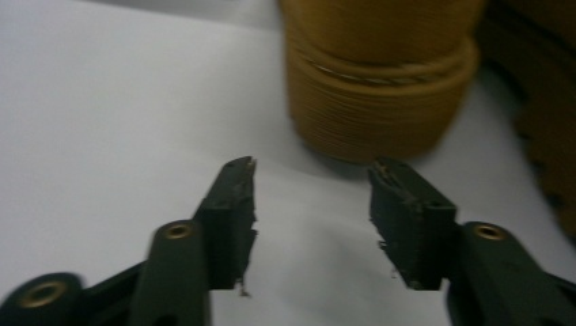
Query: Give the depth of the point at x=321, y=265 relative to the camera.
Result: Looks like 12.2 centimeters.
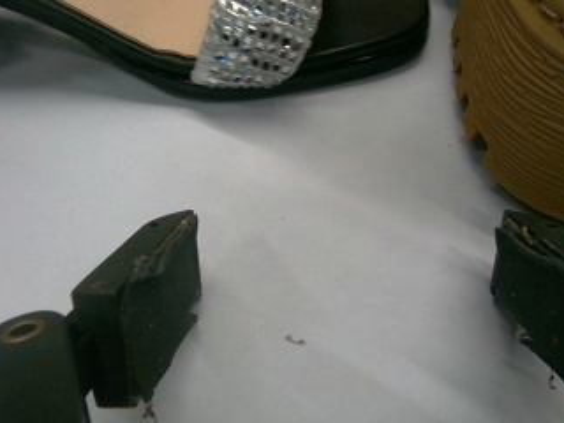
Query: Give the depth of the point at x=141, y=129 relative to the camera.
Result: Looks like 14.0 centimeters.
